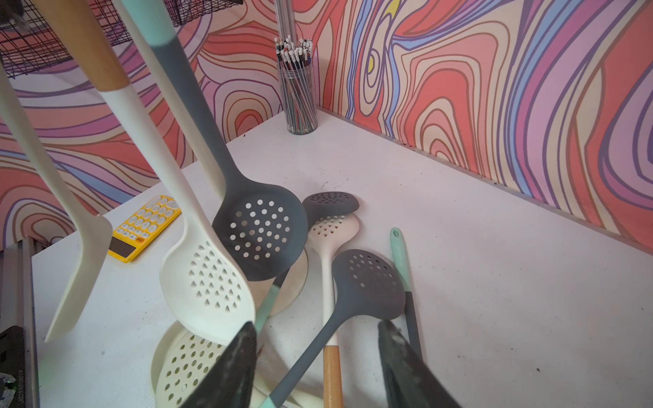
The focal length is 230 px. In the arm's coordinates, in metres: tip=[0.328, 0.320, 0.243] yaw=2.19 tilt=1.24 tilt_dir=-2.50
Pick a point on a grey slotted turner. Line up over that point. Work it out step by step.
Grey slotted turner: at (370, 289)
Spot straight below the gripper: (328, 398)
Error right in the image ≈ 0.055 m
Error up in the image ≈ 0.096 m
Image right, in the arm's axes = (cos(yaw), sin(yaw)) = (cos(2.19), sin(2.19)) = (-0.580, 0.814)
Image up, in the arm's axes = (-sin(yaw), cos(yaw)) = (-0.814, -0.580)
Move = error right * image right + error up * image up = 0.055 * (-0.580, 0.814) + 0.096 * (-0.814, -0.580) = (-0.110, -0.011) m
Goal = tip + move = (0.328, 0.320) + (-0.110, -0.011) = (0.218, 0.309) m
Length of the move = sqrt((-0.110)^2 + (-0.011)^2) = 0.111 m
Lined up before the move (within 0.02 m)? 0.111 >= 0.02, so no
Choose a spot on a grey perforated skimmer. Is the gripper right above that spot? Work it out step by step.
Grey perforated skimmer: at (327, 203)
Spot straight below the gripper: (328, 398)
Error right in the image ≈ 0.006 m
Error up in the image ≈ 0.235 m
Image right, in the arm's axes = (cos(yaw), sin(yaw)) = (cos(2.19), sin(2.19)) = (-0.580, 0.814)
Image up, in the arm's axes = (-sin(yaw), cos(yaw)) = (-0.814, -0.580)
Move = error right * image right + error up * image up = 0.006 * (-0.580, 0.814) + 0.235 * (-0.814, -0.580) = (-0.195, -0.131) m
Goal = tip + move = (0.328, 0.320) + (-0.195, -0.131) = (0.133, 0.189) m
Length of the move = sqrt((-0.195)^2 + (-0.131)^2) = 0.235 m
Lined up (within 0.02 m)? 0.235 >= 0.02, so no
